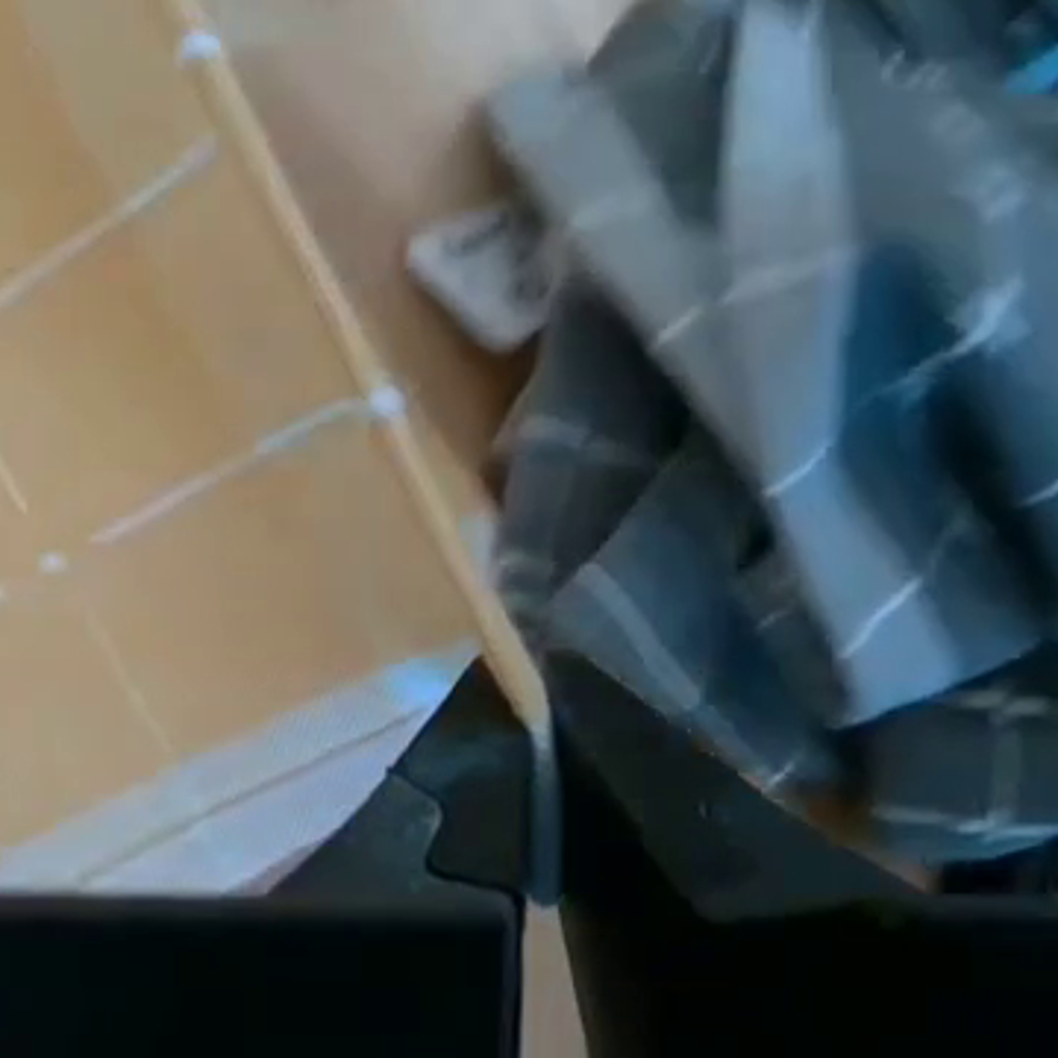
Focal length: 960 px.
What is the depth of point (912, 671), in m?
0.189
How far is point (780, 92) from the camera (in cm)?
19.6
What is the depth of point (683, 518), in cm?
20.0
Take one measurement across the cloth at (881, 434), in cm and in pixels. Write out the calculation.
Physical size: about 18.6 cm
Edge pixels: (881, 57), (881, 841)
Apparent size = 841 - 57 = 784 px
